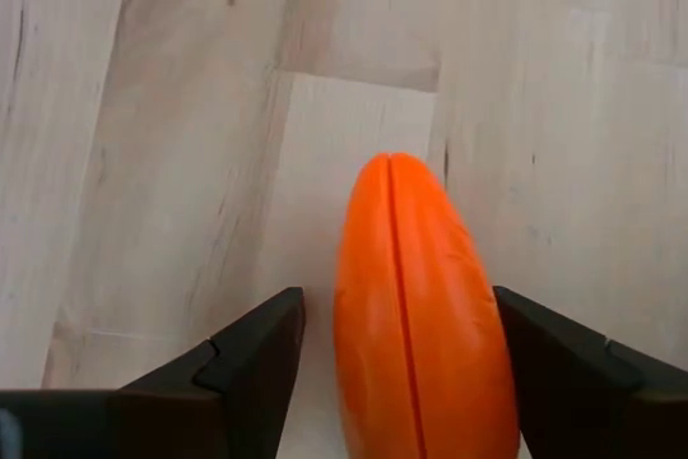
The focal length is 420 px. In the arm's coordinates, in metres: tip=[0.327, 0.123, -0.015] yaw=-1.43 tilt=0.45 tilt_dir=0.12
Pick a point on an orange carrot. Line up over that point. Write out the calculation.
Orange carrot: at (418, 320)
Where the gripper would land: (402, 303)
Gap right in the image ≈ 0.001 m
Gap up in the image ≈ -0.001 m
Image right, in the arm's axes = (cos(yaw), sin(yaw)) = (cos(-1.43), sin(-1.43)) = (0.140, -0.990)
Image up, in the arm's axes = (-sin(yaw), cos(yaw)) = (0.990, 0.140)
Move = gap right × image right + gap up × image up = 0.001 × (0.140, -0.990) + (-0.001) × (0.990, 0.140) = (-0.001, -0.001) m
Target = tip + move = (0.327, 0.123) + (-0.001, -0.001) = (0.326, 0.122) m
Length of the move = √((-0.001)² + (-0.001)²) = 0.001 m
Lined up before the move (within 0.02 m)? 0.001 < 0.02, so yes
